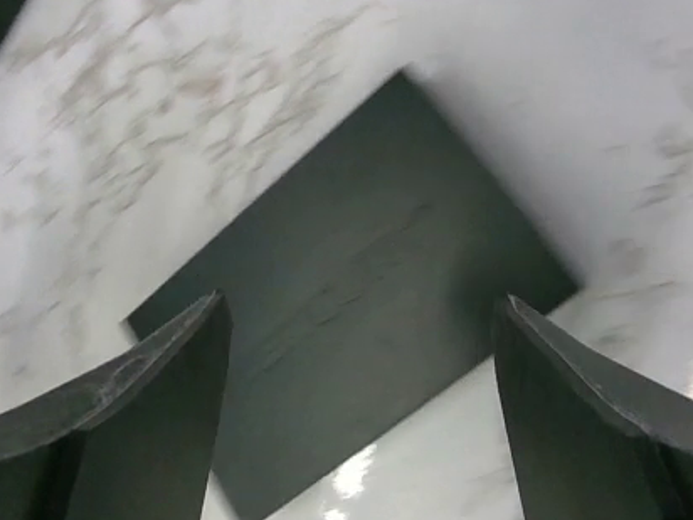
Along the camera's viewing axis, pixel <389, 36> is 26.0 centimetres out.
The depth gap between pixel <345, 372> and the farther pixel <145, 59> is 6.8 centimetres.
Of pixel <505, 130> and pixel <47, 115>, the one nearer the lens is pixel <505, 130>.
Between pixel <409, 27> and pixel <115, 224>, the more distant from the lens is pixel <115, 224>.
